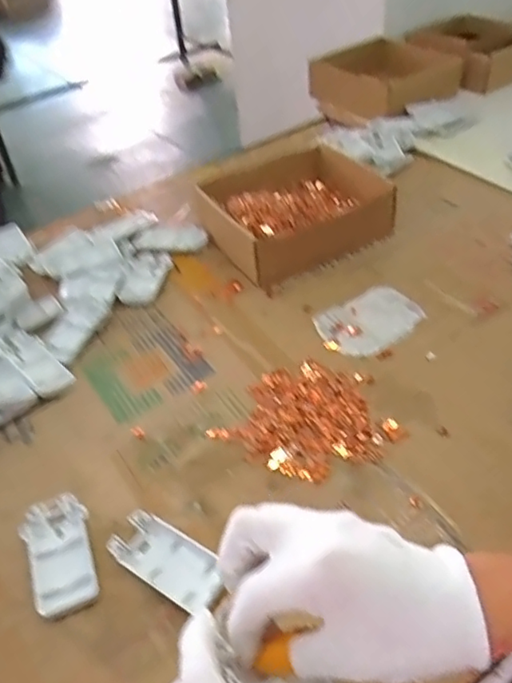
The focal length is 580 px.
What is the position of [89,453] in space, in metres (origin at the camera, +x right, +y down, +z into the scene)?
(-0.157, 0.105, 0.548)

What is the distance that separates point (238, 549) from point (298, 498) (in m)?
0.196

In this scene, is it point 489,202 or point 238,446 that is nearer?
point 238,446

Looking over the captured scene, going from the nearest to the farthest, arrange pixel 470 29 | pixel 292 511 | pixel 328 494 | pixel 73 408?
pixel 292 511 < pixel 328 494 < pixel 73 408 < pixel 470 29

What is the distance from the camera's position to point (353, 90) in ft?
3.219

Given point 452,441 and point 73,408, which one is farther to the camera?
point 73,408

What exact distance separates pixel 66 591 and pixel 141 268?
40.2 centimetres

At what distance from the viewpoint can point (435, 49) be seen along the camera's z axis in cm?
100.3

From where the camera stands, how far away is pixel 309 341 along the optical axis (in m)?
0.630

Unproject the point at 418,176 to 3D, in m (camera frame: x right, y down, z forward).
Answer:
(0.231, -0.234, 0.829)

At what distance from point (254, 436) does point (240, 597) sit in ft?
0.794

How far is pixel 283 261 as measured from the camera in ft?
2.229

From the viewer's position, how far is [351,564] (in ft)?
0.921

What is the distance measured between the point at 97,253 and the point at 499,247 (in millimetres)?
502

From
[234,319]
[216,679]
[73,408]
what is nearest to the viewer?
[216,679]

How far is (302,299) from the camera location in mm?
676

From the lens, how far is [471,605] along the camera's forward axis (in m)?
0.284

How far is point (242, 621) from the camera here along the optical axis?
0.303 m

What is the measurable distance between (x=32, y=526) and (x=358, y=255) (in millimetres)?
476

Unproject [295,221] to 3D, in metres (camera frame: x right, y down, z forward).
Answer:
(0.050, -0.151, 0.733)

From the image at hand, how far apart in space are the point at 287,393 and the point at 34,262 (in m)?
0.408

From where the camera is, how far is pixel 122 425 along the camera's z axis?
56.6 cm
